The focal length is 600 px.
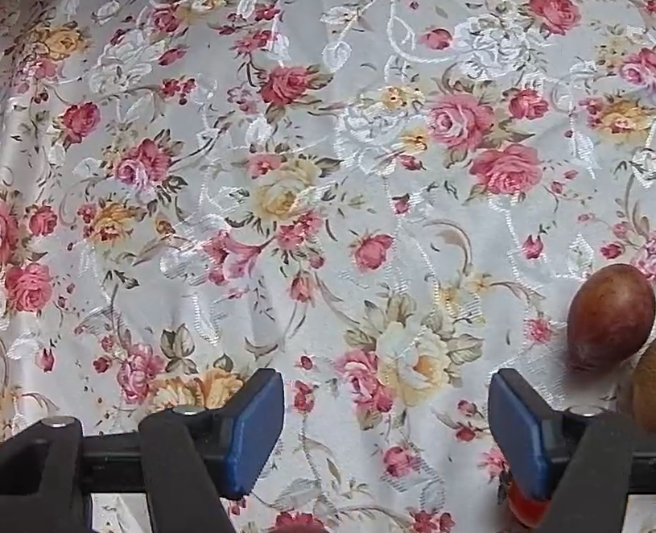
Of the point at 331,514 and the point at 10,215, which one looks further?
the point at 10,215

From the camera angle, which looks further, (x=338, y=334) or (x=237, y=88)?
(x=237, y=88)

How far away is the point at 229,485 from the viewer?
10.2 centimetres

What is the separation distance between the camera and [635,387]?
0.191 meters

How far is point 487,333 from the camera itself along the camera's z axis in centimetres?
22.5

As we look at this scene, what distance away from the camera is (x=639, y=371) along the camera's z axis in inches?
7.55

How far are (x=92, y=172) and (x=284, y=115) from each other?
0.101 m

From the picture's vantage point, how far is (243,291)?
0.816 ft

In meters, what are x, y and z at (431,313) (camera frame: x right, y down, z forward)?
(0.040, 0.018, 0.231)

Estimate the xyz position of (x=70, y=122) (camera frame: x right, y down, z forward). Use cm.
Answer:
(-13.8, -7.4, 29.2)

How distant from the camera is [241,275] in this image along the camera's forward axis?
0.822 feet

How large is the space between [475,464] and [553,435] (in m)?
0.126

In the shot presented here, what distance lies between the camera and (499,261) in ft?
0.761

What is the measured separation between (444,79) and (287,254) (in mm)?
104

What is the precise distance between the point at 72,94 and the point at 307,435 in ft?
0.711

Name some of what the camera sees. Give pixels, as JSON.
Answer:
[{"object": "tomato", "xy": [523, 507]}]

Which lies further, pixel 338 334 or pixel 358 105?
pixel 358 105

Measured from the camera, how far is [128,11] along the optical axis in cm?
30.9
